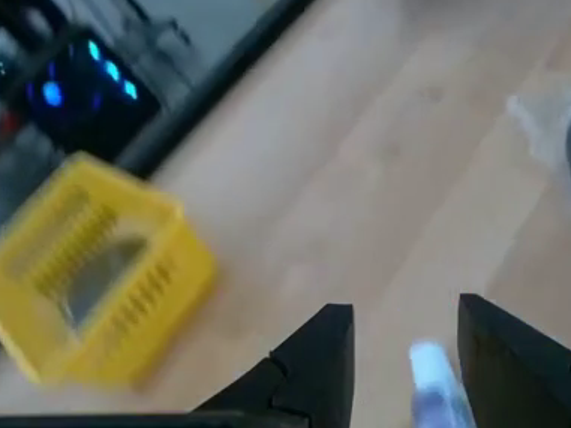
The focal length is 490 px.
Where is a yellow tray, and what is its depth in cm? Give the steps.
Pixel: (98, 343)
Opposite edges: (17, 362), (170, 197)
Size in pixels = sqrt((170 - 17)**2 + (362 - 197)**2) = 225 px
Real size ~ 11.4 cm
Depth = focal length * real size / size in pixels = 490 * 11.4 / 225 = 24.8 cm
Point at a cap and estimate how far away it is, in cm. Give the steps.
Pixel: (433, 376)
Opposite edges: (429, 341), (436, 387)
Size in pixels = sqrt((436 - 429)**2 + (387 - 341)**2) = 47 px
Real size ~ 2.0 cm
Depth = focal length * real size / size in pixels = 490 * 2.0 / 47 = 20.9 cm
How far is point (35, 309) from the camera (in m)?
0.338
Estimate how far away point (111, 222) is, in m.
0.372
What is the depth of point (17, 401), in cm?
31.4
